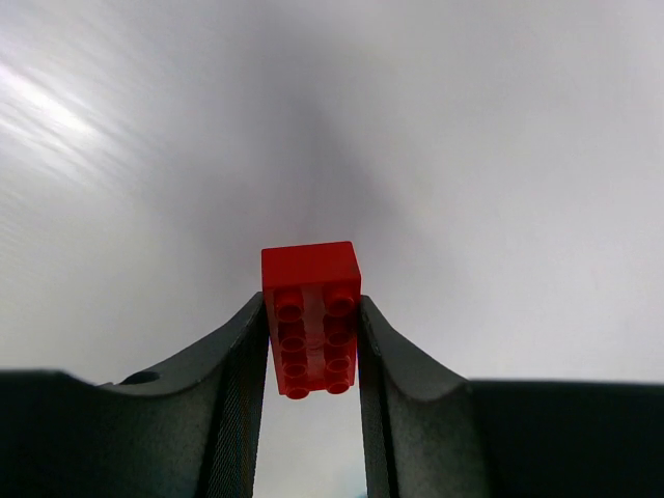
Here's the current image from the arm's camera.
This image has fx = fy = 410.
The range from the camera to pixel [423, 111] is 0.175 m.
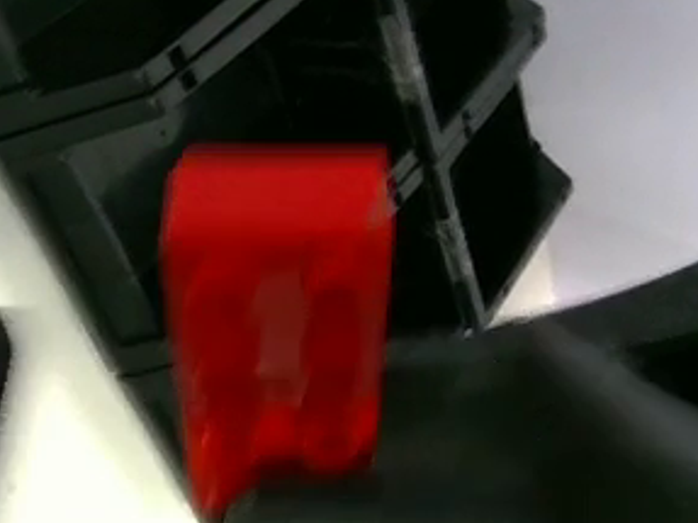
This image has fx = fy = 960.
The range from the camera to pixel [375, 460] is 0.159 m.
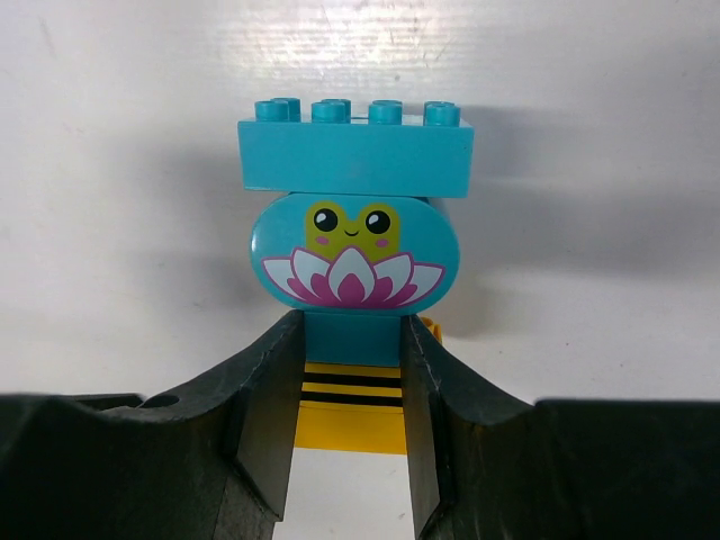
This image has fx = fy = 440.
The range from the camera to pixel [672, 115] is 0.155 m.
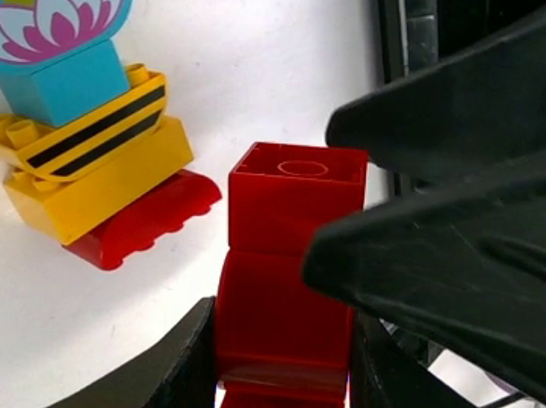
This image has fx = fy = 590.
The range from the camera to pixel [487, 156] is 0.167 m.
